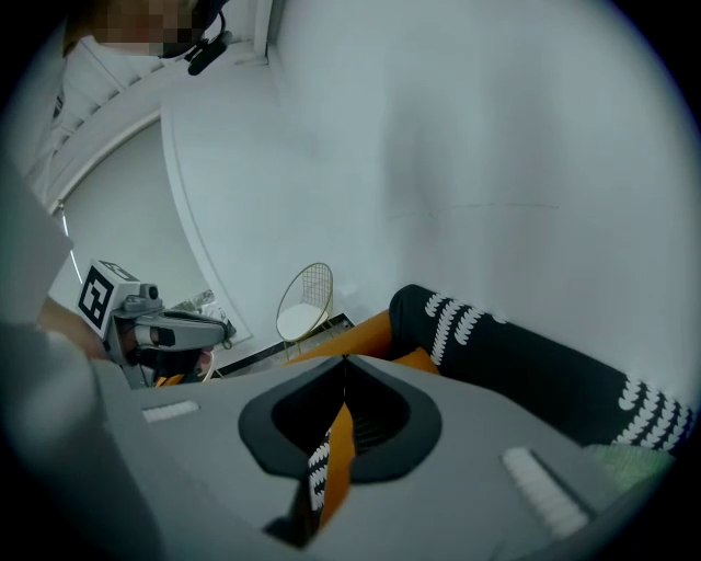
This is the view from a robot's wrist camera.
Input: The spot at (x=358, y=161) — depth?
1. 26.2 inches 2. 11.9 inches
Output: 1. 26.2 inches
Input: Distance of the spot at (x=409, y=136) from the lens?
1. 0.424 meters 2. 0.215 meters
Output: 1. 0.424 meters
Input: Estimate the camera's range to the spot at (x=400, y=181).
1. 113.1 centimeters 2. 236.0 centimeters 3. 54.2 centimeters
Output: 3. 54.2 centimeters
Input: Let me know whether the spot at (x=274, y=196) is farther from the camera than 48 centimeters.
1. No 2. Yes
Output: 2. Yes
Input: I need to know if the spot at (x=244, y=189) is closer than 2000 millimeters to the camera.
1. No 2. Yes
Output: 2. Yes
